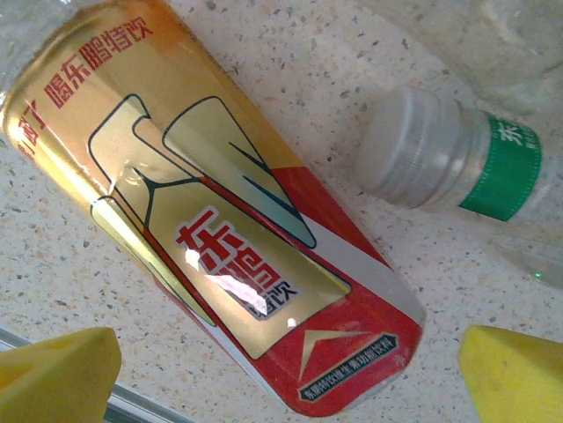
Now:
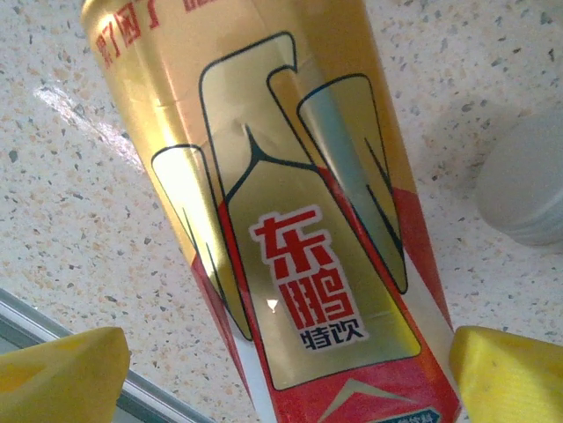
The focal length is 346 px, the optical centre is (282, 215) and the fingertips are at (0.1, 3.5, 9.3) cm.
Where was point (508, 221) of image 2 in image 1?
[370, 185]
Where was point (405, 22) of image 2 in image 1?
[277, 28]
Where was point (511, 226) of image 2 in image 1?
[372, 188]
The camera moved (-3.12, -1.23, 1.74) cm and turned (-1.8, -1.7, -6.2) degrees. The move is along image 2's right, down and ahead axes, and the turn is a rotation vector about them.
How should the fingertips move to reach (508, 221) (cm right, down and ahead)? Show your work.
Same point in image 1: (370, 185)
Lens distortion: small
Without the rotation = (370, 185) rotated by (1.8, 1.7, 6.2) degrees = (385, 184)
Parallax in x = 385 - 508 = -123 px
Pixels from centre = 385 - 282 = 103 px
Depth = (focal length · move right - pixels from centre · move ahead) / parallax = (346 · (-3.12) - 103 · 1.74) / (-123) = (-1079.52 - 179.22) / (-123) = -1258.74 / (-123) = 10.2 cm
Right of the camera = (x - centre x) · depth / focal length = (508 - 282) · 10.2 / 346 = 6.7 cm
Down from the camera = (y - centre y) · depth / focal length = (221 - 215) · 10.2 / 346 = 0.2 cm
From the fingertips = (right, down, depth) - fingertips = (6.7, 0.2, 10.2) - (0.1, 3.5, 9.3) = (6.6, -3.3, 0.9) cm
Is that point where the fingertips would close? no
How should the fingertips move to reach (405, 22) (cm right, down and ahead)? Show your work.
Same point in image 1: (277, 28)
Lens distortion: small
Without the rotation = (277, 28) rotated by (1.8, 1.7, 6.2) degrees = (308, 15)
Parallax in x = 308 - 405 = -97 px
Pixels from centre = 308 - 282 = 26 px
Depth = (focal length · move right - pixels from centre · move ahead) / parallax = (346 · (-3.12) - 26 · 1.74) / (-97) = (-1079.52 - 45.24) / (-97) = -1124.76 / (-97) = 11.6 cm
Right of the camera = (x - centre x) · depth / focal length = (405 - 282) · 11.6 / 346 = 4.1 cm
Down from the camera = (y - centre y) · depth / focal length = (22 - 215) · 11.6 / 346 = -6.5 cm
From the fingertips = (right, down, depth) - fingertips = (4.1, -6.5, 11.6) - (0.1, 3.5, 9.3) = (4.0, -10.0, 2.3) cm
Is that point where the fingertips would close? no
